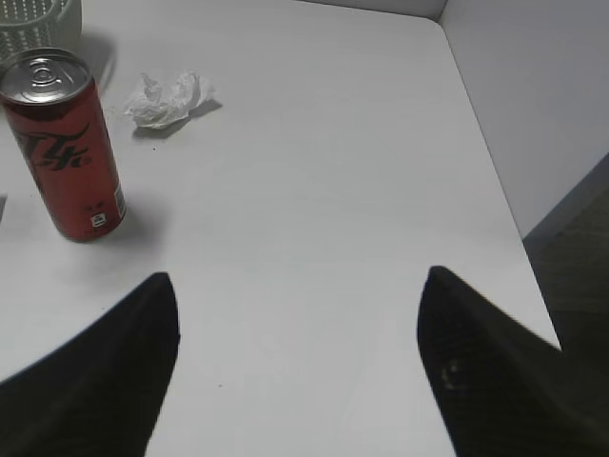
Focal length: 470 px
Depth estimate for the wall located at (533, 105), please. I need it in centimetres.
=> 42.1 cm
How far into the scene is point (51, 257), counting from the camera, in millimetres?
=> 359 mm
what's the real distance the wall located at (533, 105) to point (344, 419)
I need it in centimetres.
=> 31.3 cm
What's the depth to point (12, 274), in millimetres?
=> 347 mm
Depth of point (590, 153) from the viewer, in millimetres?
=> 349 mm
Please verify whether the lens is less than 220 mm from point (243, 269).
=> no
